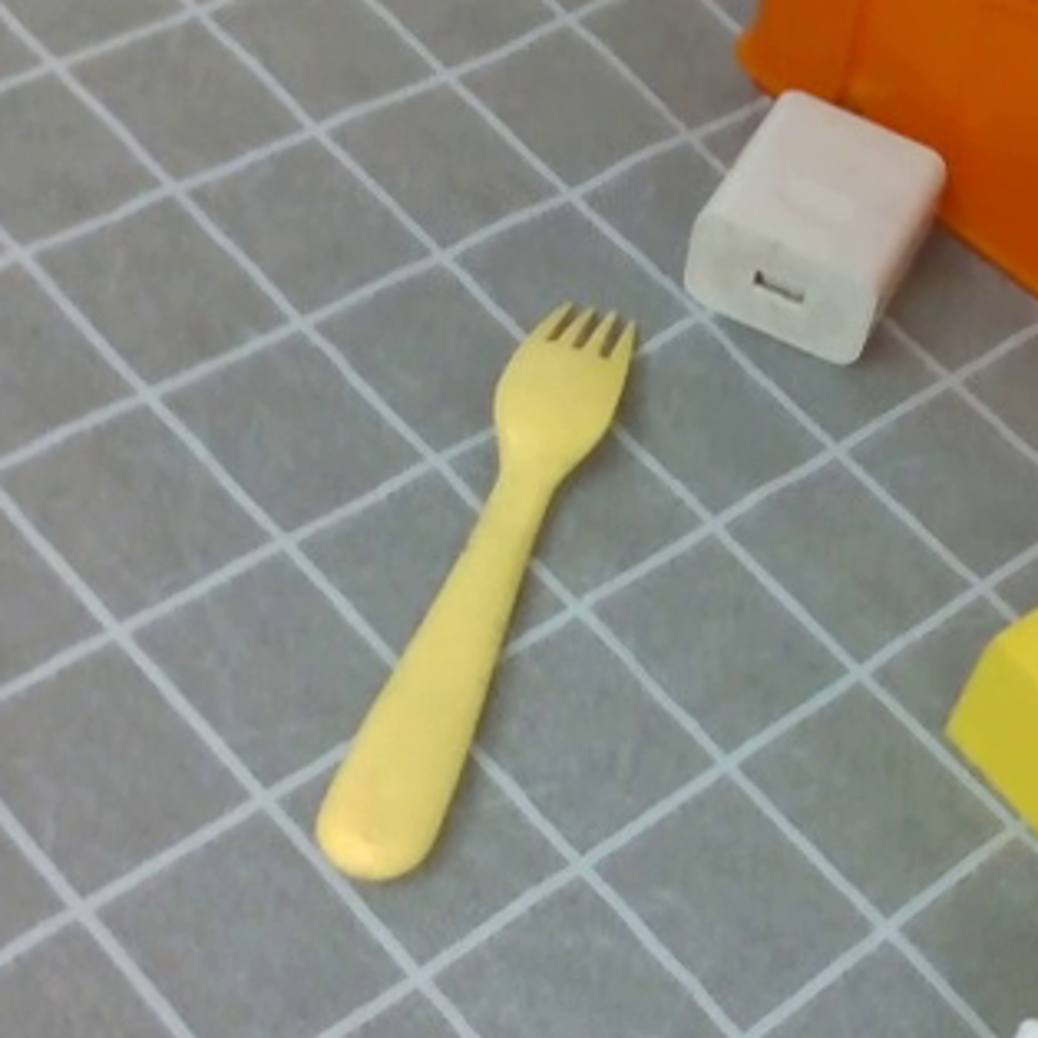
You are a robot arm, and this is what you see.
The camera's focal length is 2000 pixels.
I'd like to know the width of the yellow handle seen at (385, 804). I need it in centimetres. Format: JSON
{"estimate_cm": 1.9}

